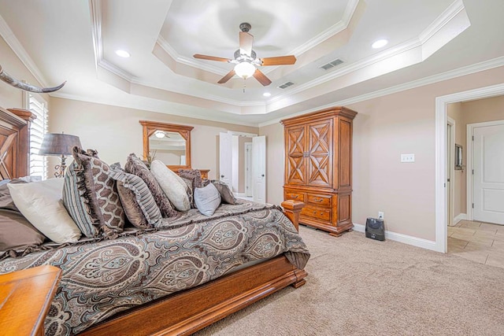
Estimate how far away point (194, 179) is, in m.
2.352
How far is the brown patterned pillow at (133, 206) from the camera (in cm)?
139.4
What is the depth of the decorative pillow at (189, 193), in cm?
217.4
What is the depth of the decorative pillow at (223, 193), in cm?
219.9
